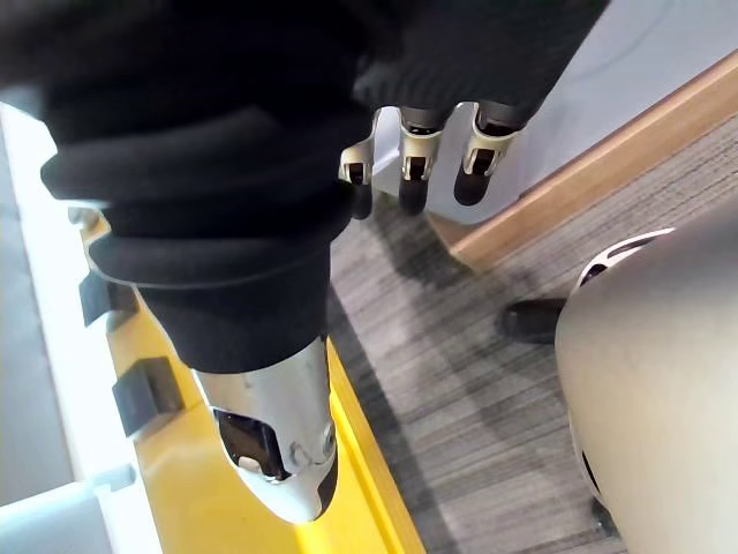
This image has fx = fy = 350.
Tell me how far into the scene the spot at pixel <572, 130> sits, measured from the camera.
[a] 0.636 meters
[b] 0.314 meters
[b] 0.314 meters
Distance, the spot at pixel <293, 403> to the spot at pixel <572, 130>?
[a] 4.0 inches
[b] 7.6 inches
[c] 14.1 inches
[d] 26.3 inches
[c] 14.1 inches
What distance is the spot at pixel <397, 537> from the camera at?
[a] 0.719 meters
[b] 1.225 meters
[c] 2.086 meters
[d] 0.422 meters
[d] 0.422 meters
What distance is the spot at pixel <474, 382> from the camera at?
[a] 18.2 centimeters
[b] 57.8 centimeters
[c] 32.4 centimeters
[b] 57.8 centimeters
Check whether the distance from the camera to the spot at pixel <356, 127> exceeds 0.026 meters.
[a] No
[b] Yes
[b] Yes
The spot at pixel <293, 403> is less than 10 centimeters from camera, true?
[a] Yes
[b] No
[a] Yes
